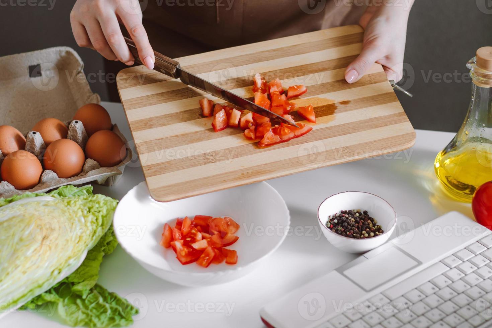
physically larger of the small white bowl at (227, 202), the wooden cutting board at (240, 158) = The wooden cutting board.
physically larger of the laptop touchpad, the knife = The knife.
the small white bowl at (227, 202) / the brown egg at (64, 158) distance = 19.5 cm.
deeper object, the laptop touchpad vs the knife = The knife.
